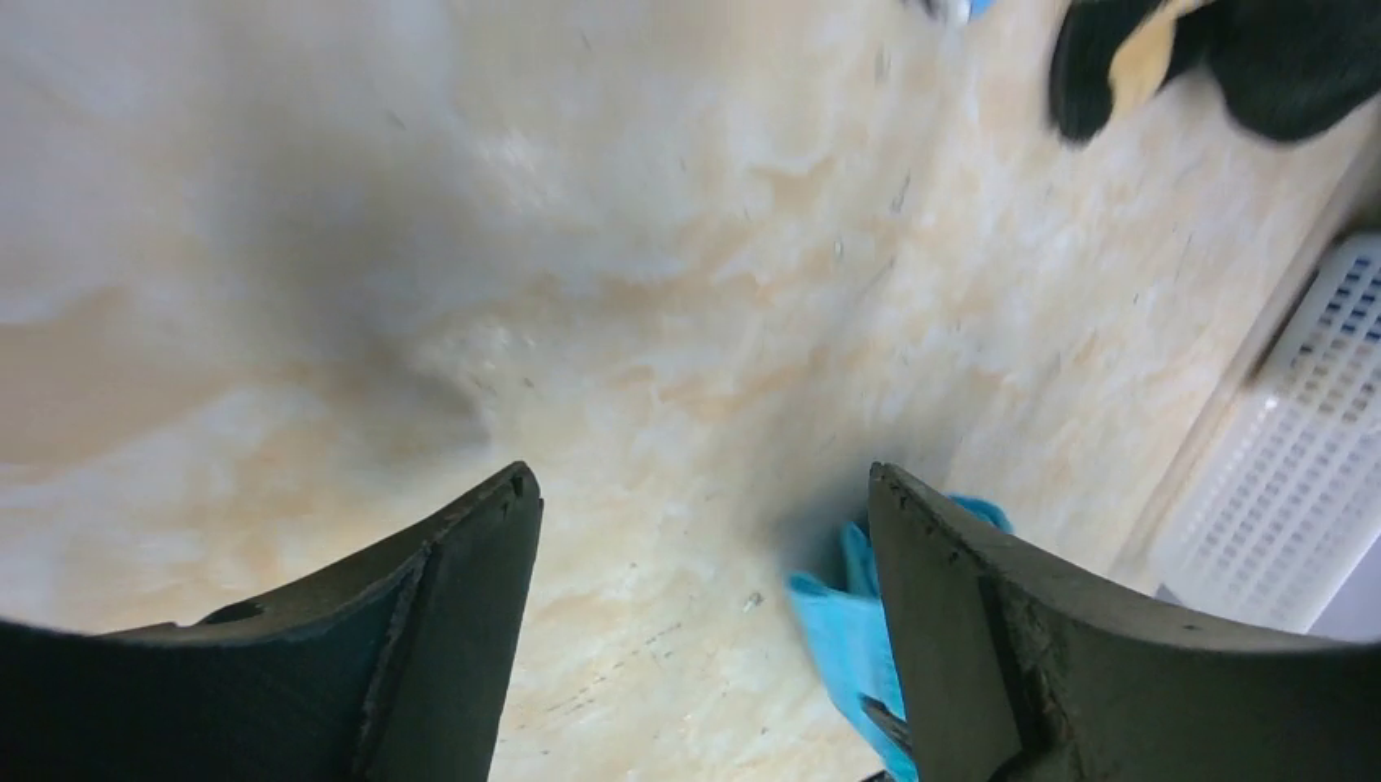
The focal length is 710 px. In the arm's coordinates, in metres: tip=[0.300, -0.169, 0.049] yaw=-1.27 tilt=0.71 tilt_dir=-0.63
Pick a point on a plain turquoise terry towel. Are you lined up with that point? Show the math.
Plain turquoise terry towel: pixel (841, 618)
Spot straight below the gripper: (618, 412)
Error right in the picture ≈ 0.072 m
Error up in the picture ≈ -0.096 m
Picture right, in the arm's axes = (cos(yaw), sin(yaw)) = (cos(-1.27), sin(-1.27)) = (0.296, -0.955)
Picture up, in the arm's axes = (-sin(yaw), cos(yaw)) = (0.955, 0.296)
Move = error right × picture right + error up × picture up = 0.072 × (0.296, -0.955) + (-0.096) × (0.955, 0.296) = (-0.070, -0.097) m
Target = tip + move = (0.300, -0.169) + (-0.070, -0.097) = (0.230, -0.266) m
Length of the move = √((-0.070)² + (-0.097)²) = 0.120 m
Lined up (within 0.02 m)? 0.120 ≥ 0.02, so no
